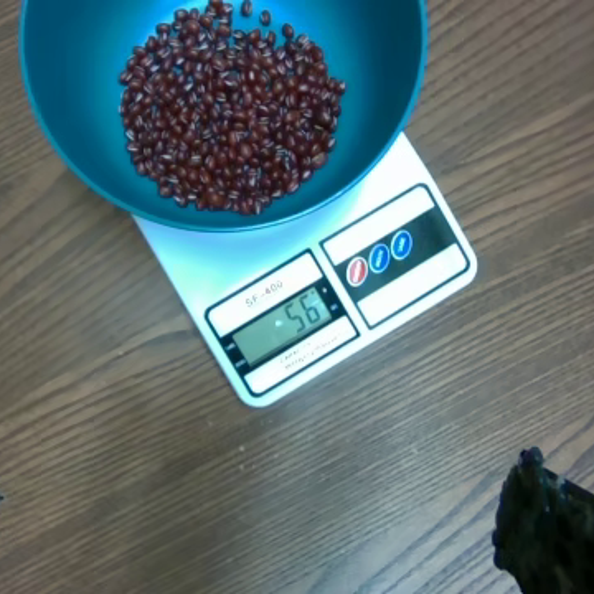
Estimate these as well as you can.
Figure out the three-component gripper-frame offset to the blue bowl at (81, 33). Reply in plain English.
Move 8.1 cm to the left, 7.3 cm up and 20.8 cm forward.
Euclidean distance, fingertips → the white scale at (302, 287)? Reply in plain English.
About 20.2 cm from the white scale at (302, 287).
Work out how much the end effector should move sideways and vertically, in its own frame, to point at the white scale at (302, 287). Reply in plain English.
To center the white scale at (302, 287) on the tool axis, the gripper moves 2.6 cm to the right and 5.1 cm down.
